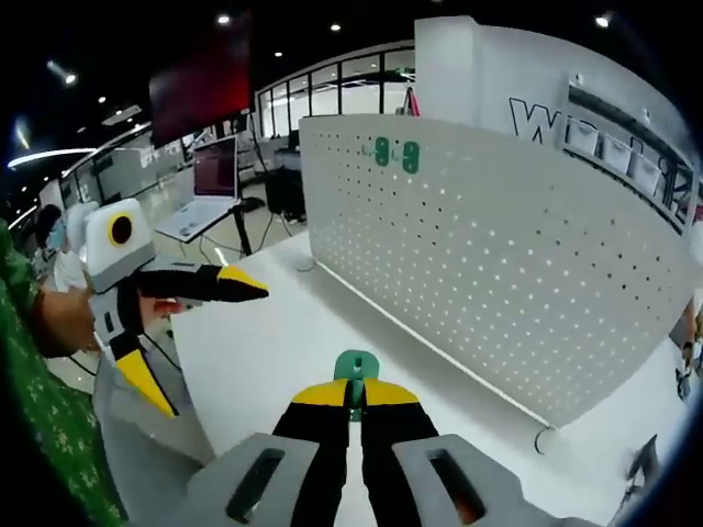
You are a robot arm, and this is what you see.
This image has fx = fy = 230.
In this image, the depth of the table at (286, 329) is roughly 18 inches.
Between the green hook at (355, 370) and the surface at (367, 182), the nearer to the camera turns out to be the green hook at (355, 370).
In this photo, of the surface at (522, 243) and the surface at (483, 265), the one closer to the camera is the surface at (522, 243).
